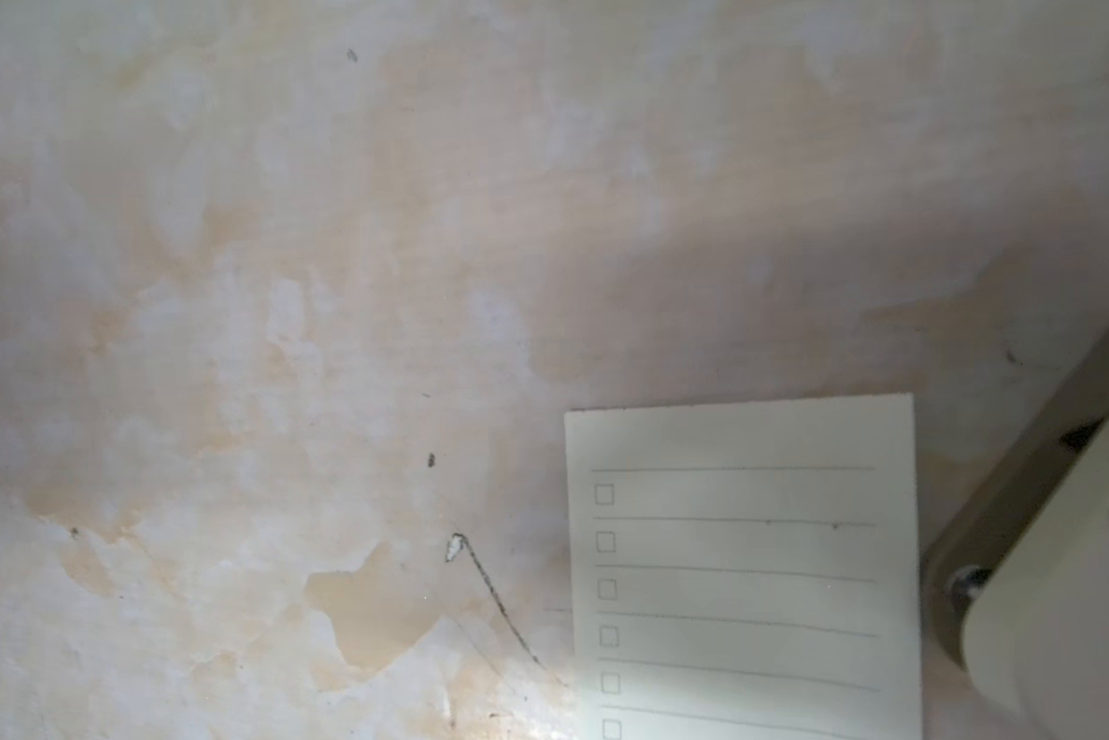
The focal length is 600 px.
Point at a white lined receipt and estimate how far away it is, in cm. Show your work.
Pixel: (742, 515)
Edge pixels: (580, 714), (920, 702)
Apparent size = sqrt((920 - 580)^2 + (714 - 702)^2) = 340 px
True size ≈ 7.2 cm
Depth = focal length * true size / apparent size = 600 * 7.2 / 340 = 12.7 cm
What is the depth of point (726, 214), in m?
0.13
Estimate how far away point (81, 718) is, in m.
0.21
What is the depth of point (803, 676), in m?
0.12
